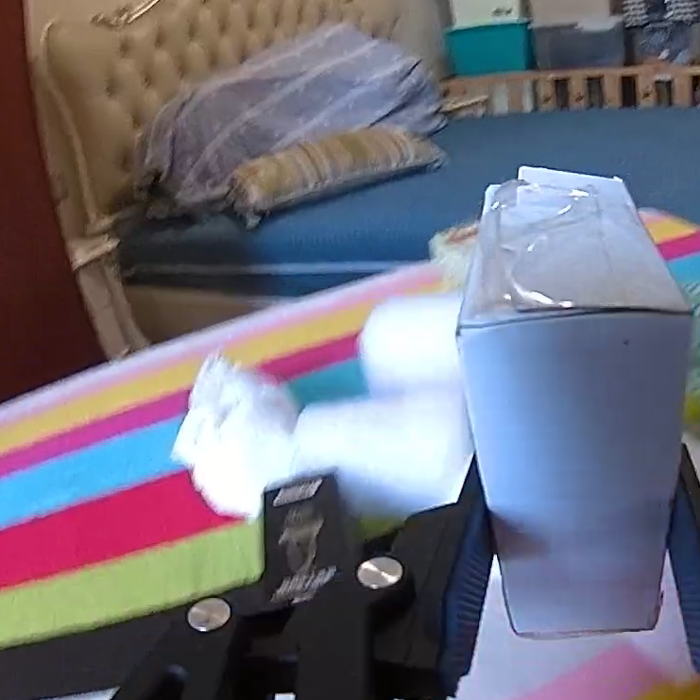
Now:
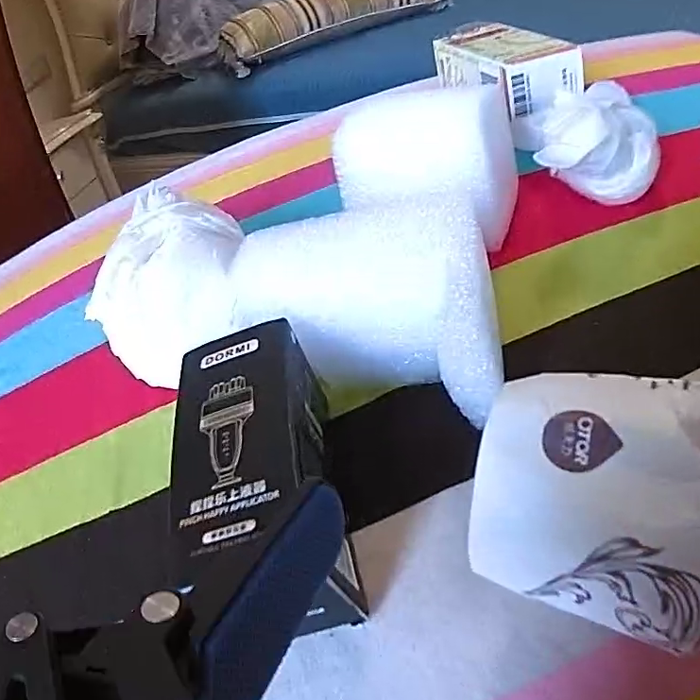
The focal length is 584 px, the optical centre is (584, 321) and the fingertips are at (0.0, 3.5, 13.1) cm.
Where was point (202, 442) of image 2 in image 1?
[282, 551]
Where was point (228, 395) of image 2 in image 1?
[301, 518]
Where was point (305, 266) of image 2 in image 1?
[354, 433]
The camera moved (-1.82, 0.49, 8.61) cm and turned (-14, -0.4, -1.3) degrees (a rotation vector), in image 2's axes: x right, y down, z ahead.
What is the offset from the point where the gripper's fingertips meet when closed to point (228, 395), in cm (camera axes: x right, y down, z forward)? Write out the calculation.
In image 1: (301, 518)
Lens distortion: large, but it mostly cancels out here
Without the rotation = (301, 518) rotated by (14, 0.4, 1.3) degrees = (317, 362)
Shift in x = 317 - 228 = 89 px
Pixels from centre = 317 - 584 = -267 px
Depth = (focal length · move right - pixels from centre · move ahead) / shift = (584 · (-1.82) - (-267) · 8.61) / 89 = (-1062.88 - (-2298.87)) / 89 = 1235.99 / 89 = 13.9 cm
Right of the camera ≈ -9.9 cm
Down from the camera ≈ 2.0 cm
From the fingertips = (right, down, depth) - fingertips = (-9.9, 2.0, 13.9) - (0.0, 3.5, 13.1) = (-9.9, -1.5, 0.8) cm
Between the fingers? no
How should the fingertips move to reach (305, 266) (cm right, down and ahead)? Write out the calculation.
In image 1: (354, 433)
Lens distortion: large, but it mostly cancels out here
Without the rotation = (354, 433) rotated by (14, 0.4, 1.3) degrees = (361, 284)
Shift in x = 361 - 305 = 56 px
Pixels from centre = 361 - 584 = -223 px
Depth = (focal length · move right - pixels from centre · move ahead) / shift = (584 · (-1.82) - (-223) · 8.61) / 56 = (-1062.88 - (-1920.03)) / 56 = 857.15 / 56 = 15.3 cm
Right of the camera ≈ -7.9 cm
Down from the camera ≈ -1.6 cm
From the fingertips = (right, down, depth) - fingertips = (-7.9, -1.6, 15.3) - (0.0, 3.5, 13.1) = (-7.9, -5.1, 2.2) cm
Between the fingers? no
